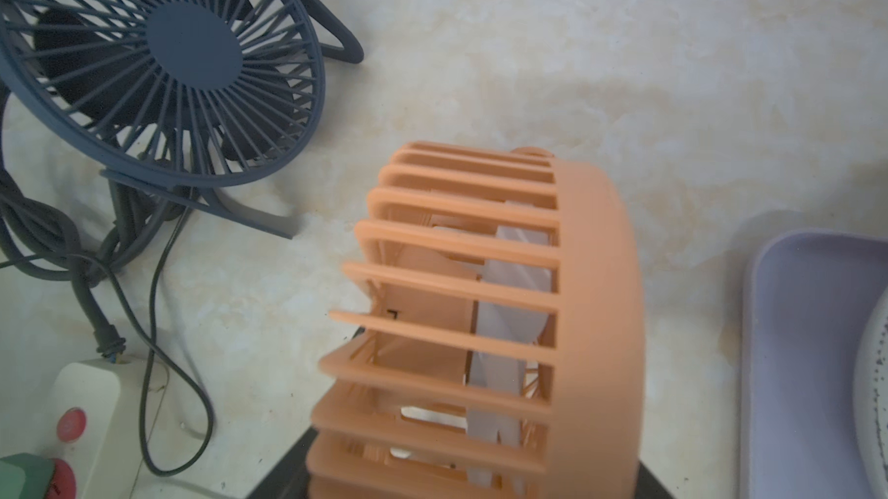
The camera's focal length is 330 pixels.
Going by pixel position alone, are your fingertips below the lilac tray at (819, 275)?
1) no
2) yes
2
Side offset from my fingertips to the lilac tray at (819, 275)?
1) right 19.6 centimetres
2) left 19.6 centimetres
1
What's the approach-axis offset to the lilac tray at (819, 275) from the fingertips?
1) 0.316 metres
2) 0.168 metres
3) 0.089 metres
3
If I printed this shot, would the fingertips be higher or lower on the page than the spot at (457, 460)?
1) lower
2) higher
2
